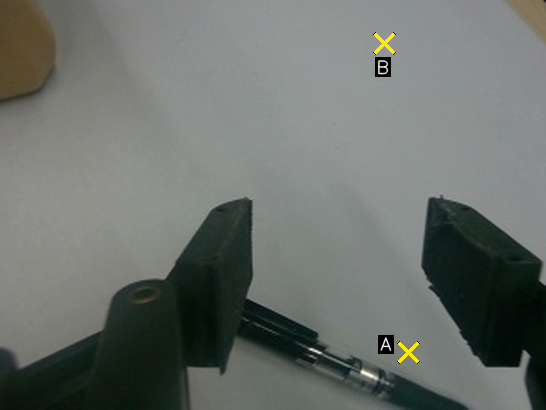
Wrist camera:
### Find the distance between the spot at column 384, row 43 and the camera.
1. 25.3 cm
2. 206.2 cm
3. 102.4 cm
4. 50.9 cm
1

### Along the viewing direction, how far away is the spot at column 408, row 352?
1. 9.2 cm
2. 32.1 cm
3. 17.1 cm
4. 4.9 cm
3

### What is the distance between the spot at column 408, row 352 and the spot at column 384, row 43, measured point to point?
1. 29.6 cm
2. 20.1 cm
2

